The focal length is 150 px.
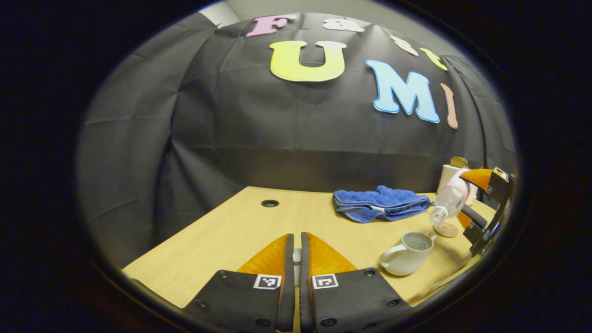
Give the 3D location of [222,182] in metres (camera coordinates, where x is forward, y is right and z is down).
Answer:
(0.629, -0.348, 0.072)

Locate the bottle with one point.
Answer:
[447,201]

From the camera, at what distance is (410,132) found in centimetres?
48.3

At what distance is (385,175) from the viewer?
0.541 metres

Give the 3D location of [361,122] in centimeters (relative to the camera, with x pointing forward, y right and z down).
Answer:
(51.0, 25.3, -20.6)

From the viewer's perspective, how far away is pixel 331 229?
327 mm

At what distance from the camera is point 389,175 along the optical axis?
538 mm

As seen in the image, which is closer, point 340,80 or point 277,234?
point 277,234

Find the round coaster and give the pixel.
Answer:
[447,230]

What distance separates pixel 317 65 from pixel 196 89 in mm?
571

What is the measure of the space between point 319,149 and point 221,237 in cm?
45.4

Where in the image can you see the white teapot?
(407,254)

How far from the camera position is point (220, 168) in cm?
60.9

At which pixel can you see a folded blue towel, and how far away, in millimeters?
(381, 203), 390 millimeters

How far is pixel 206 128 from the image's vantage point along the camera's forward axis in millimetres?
547

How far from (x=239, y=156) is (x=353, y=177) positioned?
47.6cm

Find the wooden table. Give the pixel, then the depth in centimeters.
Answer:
[240, 231], 28.5 centimeters

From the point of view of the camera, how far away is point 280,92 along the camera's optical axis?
19.93 inches

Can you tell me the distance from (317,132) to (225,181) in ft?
1.559

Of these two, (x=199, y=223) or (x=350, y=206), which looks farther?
(x=350, y=206)

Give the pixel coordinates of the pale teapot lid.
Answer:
(296, 259)

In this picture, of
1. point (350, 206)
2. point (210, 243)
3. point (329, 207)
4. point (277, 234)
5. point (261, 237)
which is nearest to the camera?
point (210, 243)

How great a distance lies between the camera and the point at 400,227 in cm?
30.0
